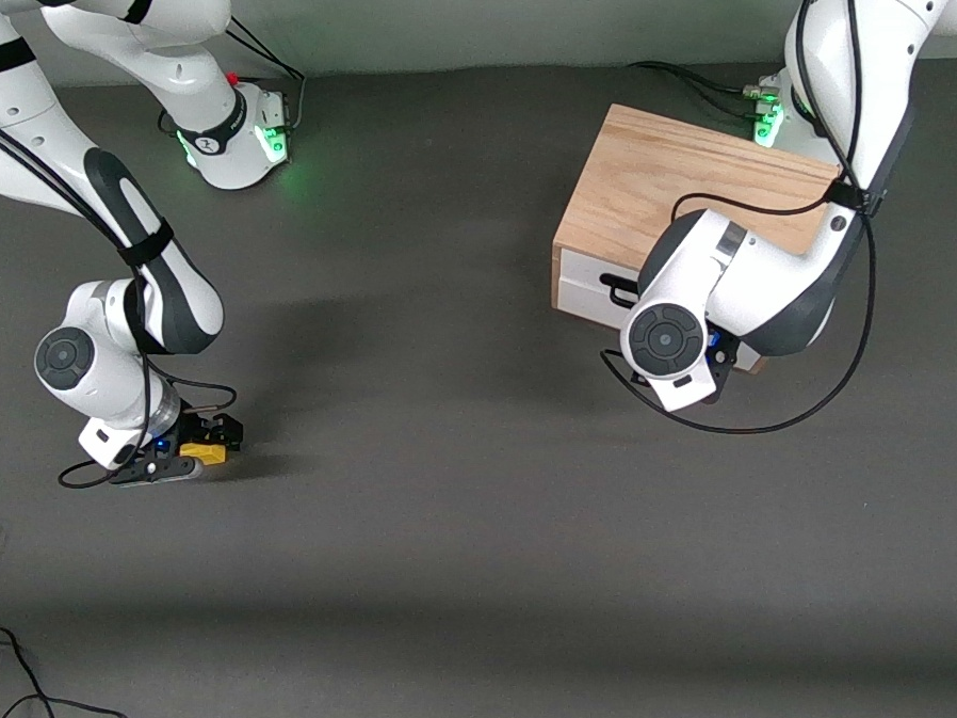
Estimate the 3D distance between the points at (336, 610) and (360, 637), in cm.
5.2
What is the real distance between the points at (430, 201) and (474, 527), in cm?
58.1
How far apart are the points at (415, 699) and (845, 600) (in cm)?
61.7
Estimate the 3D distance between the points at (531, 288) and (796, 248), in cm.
42.2
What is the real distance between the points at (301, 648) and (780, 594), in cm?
68.5
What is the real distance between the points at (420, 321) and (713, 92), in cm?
68.9
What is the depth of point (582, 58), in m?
1.33
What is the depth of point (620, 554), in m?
1.02
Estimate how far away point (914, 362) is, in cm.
109.6
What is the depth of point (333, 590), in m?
1.01
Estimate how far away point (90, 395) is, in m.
0.77
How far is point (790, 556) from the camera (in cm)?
100.1
